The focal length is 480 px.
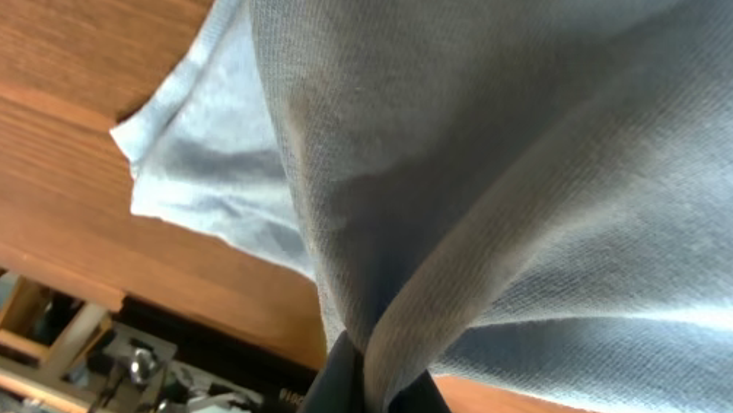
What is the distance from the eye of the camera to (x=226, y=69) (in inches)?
5.14

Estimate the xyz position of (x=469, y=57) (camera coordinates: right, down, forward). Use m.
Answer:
(0.023, -0.033, 0.104)

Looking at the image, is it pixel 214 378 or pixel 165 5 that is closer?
pixel 165 5

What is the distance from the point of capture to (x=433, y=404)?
6.5cm

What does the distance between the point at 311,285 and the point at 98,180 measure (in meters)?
0.11

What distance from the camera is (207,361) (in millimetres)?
326

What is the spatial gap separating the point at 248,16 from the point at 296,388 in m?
0.27

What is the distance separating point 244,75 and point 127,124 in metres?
0.06

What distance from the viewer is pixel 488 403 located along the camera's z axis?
0.28 metres

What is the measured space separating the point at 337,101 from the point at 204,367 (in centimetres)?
26.8

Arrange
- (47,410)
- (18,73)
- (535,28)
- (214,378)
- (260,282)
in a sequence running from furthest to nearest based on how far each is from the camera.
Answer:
(47,410), (214,378), (260,282), (18,73), (535,28)

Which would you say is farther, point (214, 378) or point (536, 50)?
point (214, 378)

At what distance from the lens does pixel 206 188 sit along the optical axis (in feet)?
0.55

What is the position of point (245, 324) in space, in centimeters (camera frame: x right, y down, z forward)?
(-7.8, 7.6, 31.1)

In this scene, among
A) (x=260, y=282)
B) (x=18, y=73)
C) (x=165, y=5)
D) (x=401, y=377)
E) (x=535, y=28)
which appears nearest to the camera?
(x=401, y=377)

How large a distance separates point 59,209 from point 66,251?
6.5 cm

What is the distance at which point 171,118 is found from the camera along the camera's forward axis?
6.16 inches

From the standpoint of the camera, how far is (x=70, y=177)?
0.22m

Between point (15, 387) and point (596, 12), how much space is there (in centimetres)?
154.4

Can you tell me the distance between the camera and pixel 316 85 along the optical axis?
11.8 centimetres

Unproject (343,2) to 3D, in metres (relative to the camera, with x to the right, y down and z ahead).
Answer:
(-0.005, -0.045, 0.102)

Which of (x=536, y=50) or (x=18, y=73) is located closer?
(x=536, y=50)

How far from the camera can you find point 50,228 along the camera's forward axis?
287 mm
